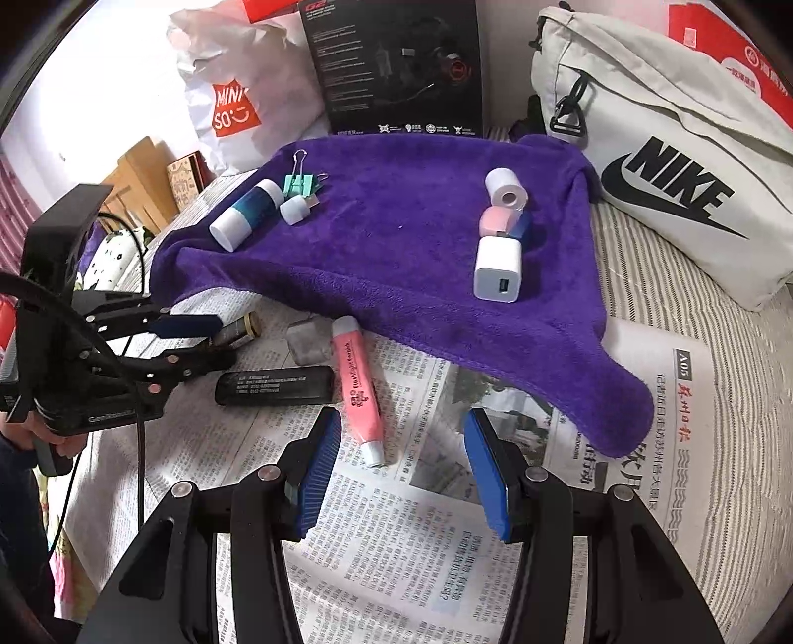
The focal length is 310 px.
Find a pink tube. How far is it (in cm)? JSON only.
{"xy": [360, 392], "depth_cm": 15.1}
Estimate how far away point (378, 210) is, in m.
0.242
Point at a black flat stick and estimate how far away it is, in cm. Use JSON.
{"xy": [275, 387], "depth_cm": 15.9}
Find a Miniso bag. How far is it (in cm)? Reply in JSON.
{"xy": [238, 99], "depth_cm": 24.6}
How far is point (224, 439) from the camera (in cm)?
15.5
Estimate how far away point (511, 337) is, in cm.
13.0
